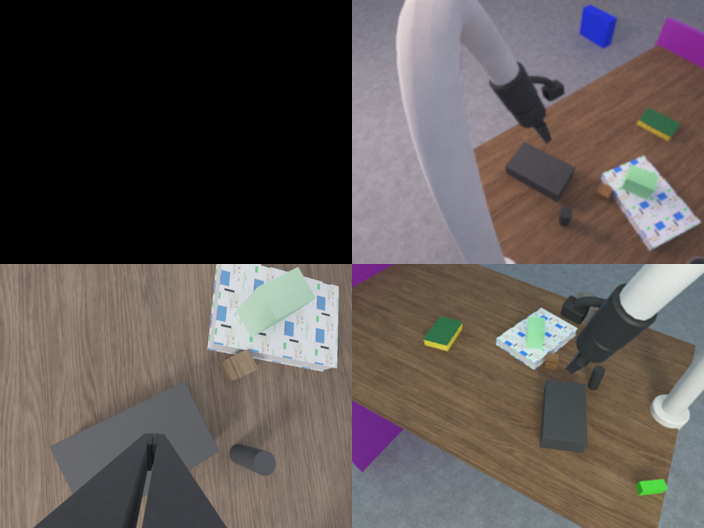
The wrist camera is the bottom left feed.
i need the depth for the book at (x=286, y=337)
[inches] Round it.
About 12 in
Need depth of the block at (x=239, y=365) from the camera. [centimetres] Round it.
About 28 cm
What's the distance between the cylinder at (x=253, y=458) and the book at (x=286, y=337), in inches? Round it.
About 7 in
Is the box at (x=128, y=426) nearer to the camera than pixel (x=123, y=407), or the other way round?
The box at (x=128, y=426)
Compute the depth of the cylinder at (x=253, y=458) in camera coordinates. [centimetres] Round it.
About 23 cm
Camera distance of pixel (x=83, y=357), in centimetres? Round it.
About 27 cm
